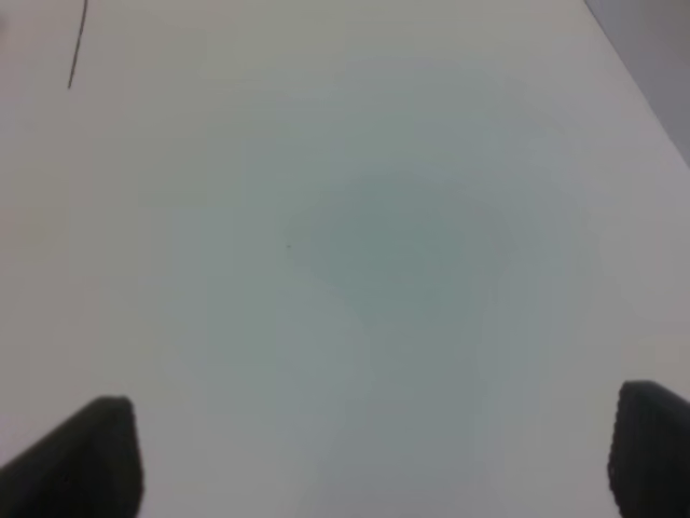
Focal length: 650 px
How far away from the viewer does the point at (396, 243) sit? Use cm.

48.1 cm

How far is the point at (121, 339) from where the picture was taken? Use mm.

423 mm

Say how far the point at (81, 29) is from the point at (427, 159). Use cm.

36.0 cm

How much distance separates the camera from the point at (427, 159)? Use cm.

53.7 cm

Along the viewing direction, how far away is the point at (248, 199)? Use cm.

50.3 cm

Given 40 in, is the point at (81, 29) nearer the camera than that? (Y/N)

Y

